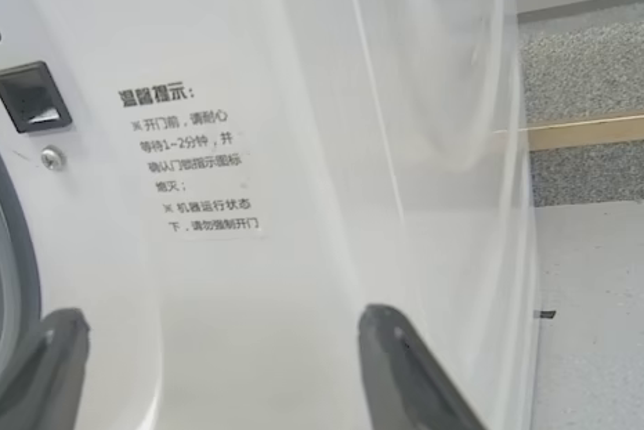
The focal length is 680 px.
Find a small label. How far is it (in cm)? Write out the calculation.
Location: (194, 170)
Edges: (160, 84), (225, 236)
Size in the image = √((225 - 160)² + (236 - 84)²) = 165 px
Physical size ≈ 4.8 cm
Distance = focal length · physical size / size in the image = 680 · 4.8 / 165 = 19.8 cm
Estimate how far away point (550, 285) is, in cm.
73.4
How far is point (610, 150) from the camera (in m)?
0.77
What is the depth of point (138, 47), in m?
0.17
